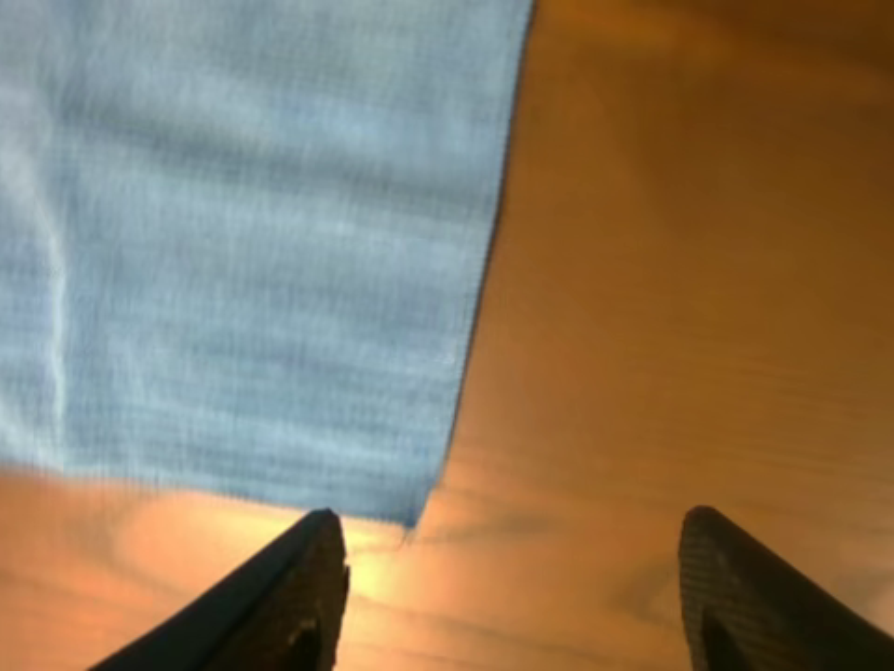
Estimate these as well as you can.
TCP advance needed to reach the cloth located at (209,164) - 0.154 meters.
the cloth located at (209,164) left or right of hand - Left.
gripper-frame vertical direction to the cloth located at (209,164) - Up.
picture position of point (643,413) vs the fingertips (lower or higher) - Higher.
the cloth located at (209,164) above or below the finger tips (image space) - Above.
